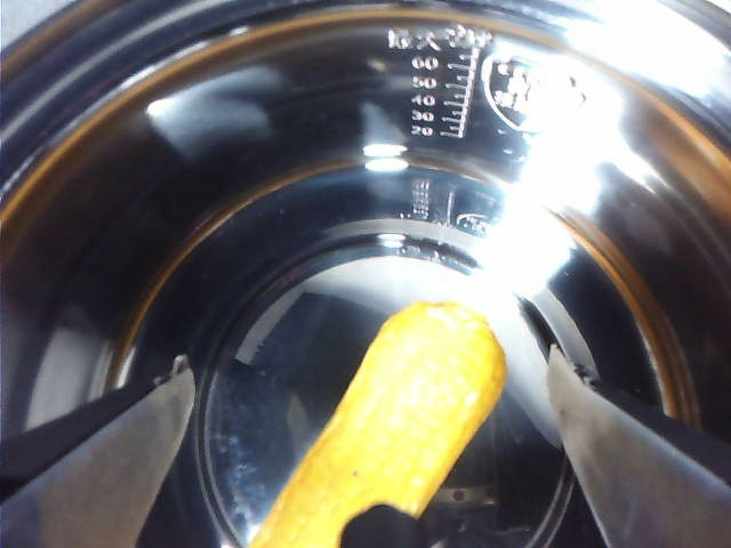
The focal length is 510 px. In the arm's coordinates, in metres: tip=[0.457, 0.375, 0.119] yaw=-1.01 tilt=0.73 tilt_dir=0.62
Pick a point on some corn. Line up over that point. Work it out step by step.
Corn: pixel (400, 421)
Going straight down, the gripper lands at: (376, 380)
Offset right in the image ~ 0.007 m
Offset up in the image ~ -0.011 m
Image right, in the arm's axes = (cos(yaw), sin(yaw)) = (cos(-1.01), sin(-1.01)) = (0.532, -0.847)
Image up, in the arm's axes = (-sin(yaw), cos(yaw)) = (0.847, 0.532)
Move = offset right * image right + offset up * image up = 0.007 * (0.532, -0.847) + (-0.011) * (0.847, 0.532) = (-0.006, -0.012) m
New position = tip + move = (0.457, 0.375) + (-0.006, -0.012) = (0.451, 0.363) m
Length of the move = sqrt((-0.006)**2 + (-0.012)**2) = 0.013 m
Lined up before the move (within 0.02 m)? 0.013 < 0.02, so yes
